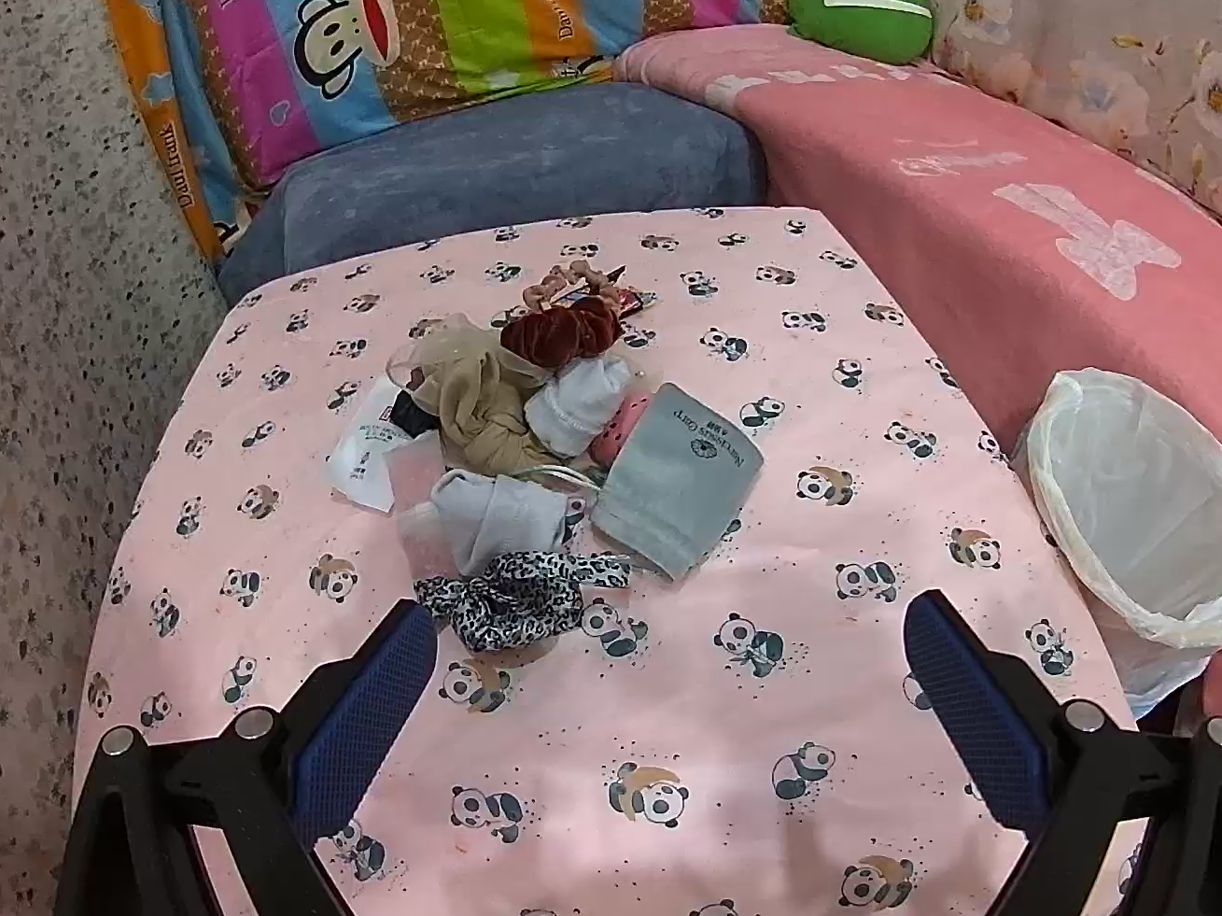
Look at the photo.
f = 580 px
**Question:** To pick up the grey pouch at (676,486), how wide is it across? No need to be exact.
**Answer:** Around 7 centimeters.

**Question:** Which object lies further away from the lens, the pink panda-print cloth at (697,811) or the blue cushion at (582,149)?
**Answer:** The blue cushion.

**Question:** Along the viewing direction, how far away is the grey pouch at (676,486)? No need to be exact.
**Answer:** Around 30 centimeters.

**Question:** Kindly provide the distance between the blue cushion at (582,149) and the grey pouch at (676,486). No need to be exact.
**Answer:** Around 63 centimeters.

